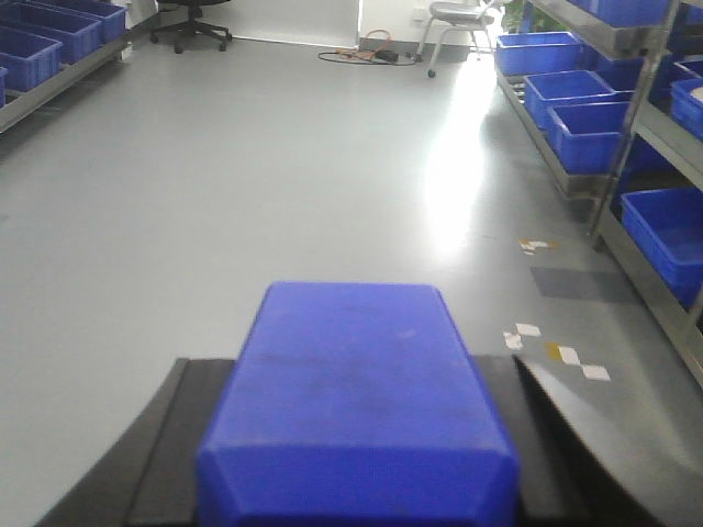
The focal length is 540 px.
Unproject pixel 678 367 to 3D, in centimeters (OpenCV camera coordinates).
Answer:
(91.3, 34.3, 153.2)

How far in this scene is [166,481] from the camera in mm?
75

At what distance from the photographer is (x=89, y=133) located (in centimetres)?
272.1

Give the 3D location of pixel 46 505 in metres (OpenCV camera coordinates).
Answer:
(-0.618, 0.529, 1.102)

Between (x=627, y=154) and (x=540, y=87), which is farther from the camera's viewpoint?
(x=540, y=87)

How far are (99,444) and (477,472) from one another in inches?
53.53

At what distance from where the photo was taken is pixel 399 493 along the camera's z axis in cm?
6.4

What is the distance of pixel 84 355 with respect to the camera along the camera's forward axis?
144.9 centimetres

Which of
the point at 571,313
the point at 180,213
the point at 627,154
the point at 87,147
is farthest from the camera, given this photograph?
the point at 87,147

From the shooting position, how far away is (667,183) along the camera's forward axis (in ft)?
6.77

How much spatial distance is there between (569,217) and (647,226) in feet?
1.75

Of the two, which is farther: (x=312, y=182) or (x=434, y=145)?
(x=434, y=145)

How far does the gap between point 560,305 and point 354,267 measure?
26.71 inches

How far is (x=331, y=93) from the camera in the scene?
11.469 ft

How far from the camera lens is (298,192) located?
231.3cm

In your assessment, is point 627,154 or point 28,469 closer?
point 28,469

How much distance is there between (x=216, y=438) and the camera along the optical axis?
71mm

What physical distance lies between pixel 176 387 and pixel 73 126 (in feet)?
10.12

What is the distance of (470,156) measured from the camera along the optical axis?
2.76 m

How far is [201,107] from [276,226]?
1421mm

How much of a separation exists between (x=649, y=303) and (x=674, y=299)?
11.4 centimetres

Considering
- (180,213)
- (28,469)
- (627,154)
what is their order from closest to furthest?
(28,469) → (627,154) → (180,213)

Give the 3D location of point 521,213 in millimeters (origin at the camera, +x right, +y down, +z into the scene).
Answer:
(702, -131, 2260)
